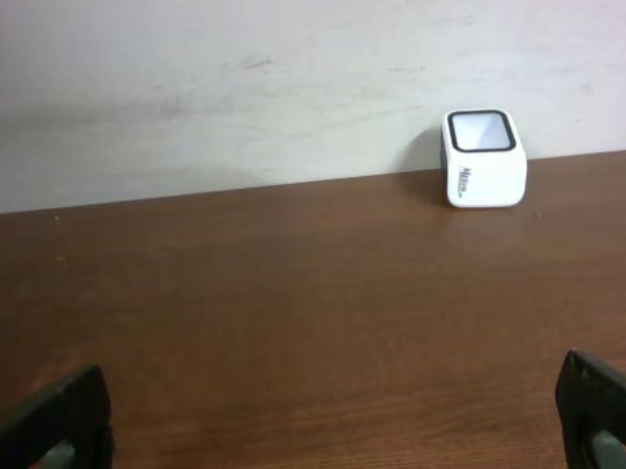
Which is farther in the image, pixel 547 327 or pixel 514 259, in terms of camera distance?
pixel 514 259

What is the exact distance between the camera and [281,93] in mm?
564

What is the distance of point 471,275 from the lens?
15.59 inches

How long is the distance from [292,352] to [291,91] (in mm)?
364

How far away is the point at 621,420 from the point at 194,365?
30.8 centimetres

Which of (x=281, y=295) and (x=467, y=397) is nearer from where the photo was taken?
(x=467, y=397)

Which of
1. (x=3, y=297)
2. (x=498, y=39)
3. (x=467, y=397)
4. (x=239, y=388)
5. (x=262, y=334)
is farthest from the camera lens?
(x=498, y=39)

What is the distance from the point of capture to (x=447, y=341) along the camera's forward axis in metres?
0.327

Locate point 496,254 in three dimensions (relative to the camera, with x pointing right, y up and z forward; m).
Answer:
(0.185, -0.020, 0.421)

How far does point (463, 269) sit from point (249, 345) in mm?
214

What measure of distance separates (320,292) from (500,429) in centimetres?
18.9

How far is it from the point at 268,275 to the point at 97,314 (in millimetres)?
164

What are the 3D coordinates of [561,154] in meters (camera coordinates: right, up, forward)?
(0.370, 0.119, 0.617)

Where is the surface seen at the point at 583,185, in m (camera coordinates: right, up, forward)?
(0.347, 0.063, 0.531)

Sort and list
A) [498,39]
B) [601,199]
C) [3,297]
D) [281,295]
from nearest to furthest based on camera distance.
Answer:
[281,295] → [3,297] → [601,199] → [498,39]

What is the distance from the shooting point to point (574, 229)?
0.444 meters

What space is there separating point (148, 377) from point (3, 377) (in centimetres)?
12.4

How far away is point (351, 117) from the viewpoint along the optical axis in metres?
0.583

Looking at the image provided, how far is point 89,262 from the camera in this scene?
0.485m

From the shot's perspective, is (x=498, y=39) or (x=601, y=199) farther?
(x=498, y=39)

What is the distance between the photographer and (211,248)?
1.596 ft

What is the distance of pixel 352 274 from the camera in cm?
41.7

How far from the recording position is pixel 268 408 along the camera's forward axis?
29.2 centimetres
